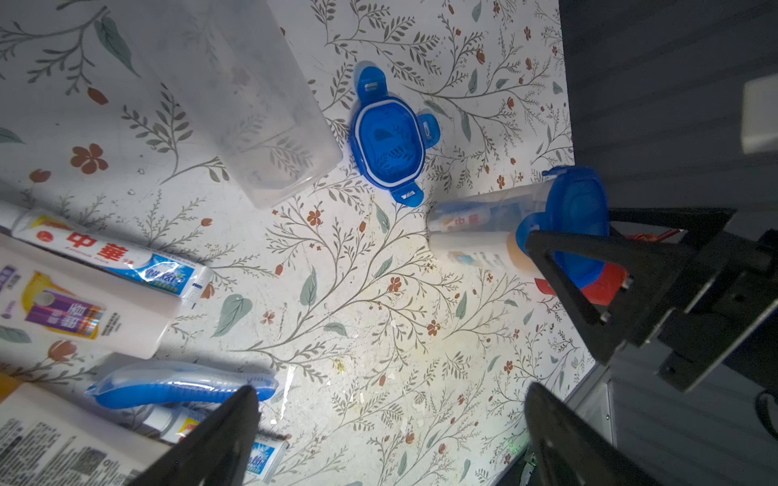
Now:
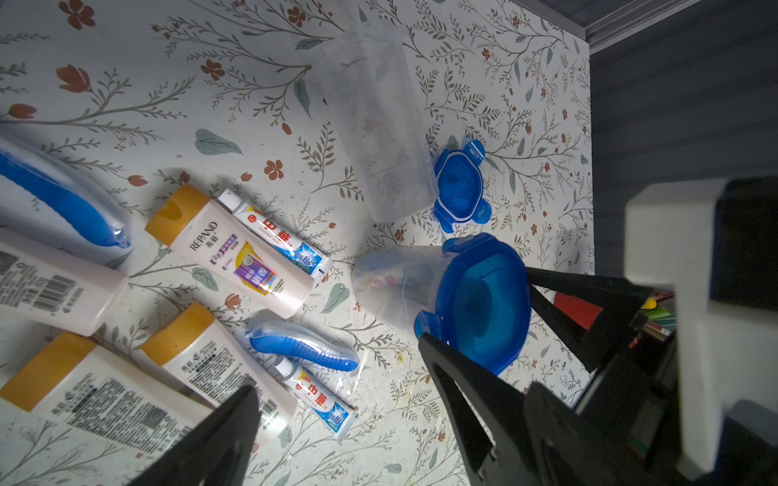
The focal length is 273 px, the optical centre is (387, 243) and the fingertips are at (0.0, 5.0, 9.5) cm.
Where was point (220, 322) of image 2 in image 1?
[35, 386]
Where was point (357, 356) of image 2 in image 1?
[275, 378]
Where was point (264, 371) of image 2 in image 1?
[128, 431]
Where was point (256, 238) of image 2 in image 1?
[63, 263]
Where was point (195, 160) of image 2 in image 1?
out of view
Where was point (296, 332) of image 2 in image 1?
[170, 372]
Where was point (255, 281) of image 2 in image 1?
[68, 324]
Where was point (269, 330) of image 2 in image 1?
[122, 380]
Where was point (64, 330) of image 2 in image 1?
out of view
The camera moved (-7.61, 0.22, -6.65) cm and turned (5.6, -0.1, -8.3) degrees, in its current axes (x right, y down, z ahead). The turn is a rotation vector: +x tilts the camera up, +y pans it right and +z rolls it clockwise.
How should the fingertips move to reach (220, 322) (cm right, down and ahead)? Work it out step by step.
Same point in image 1: (35, 386)
Lens distortion: small
Corrected for the turn = (35, 386) rotated by (-5.6, 0.1, 8.3) degrees = (-1, 365)
Disparity in x = -1 - 220 = -221 px
Pixels from centre = -1 - 387 = -388 px
Depth = (focal length * move right - pixels from centre * move ahead) / disparity = (273 * (-7.61) - (-388) * (-6.65)) / (-221) = (-2077.53 - 2580.2) / (-221) = -4657.73 / (-221) = 21.1 cm
Right of the camera ~ -13.0 cm
Down from the camera ~ 5.8 cm
Offset = (right, down, depth) - fingertips = (-13.0, 5.8, 21.1) - (0.0, 5.0, 9.5) = (-13.0, 0.8, 11.6) cm
Between the fingers? no
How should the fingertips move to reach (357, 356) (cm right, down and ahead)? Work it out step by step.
Same point in image 1: (275, 378)
Lens distortion: small
Corrected for the turn = (275, 378) rotated by (-5.6, 0.1, 8.3) degrees = (248, 394)
Disparity in x = 248 - 357 = -109 px
Pixels from centre = 248 - 387 = -139 px
Depth = (focal length * move right - pixels from centre * move ahead) / disparity = (273 * (-7.61) - (-139) * (-6.65)) / (-109) = (-2077.53 - 924.35) / (-109) = -3001.88 / (-109) = 27.5 cm
Right of the camera ~ -3.0 cm
Down from the camera ~ 10.7 cm
Offset = (right, down, depth) - fingertips = (-3.0, 10.7, 27.5) - (0.0, 5.0, 9.5) = (-3.0, 5.7, 18.0) cm
Between the fingers? no
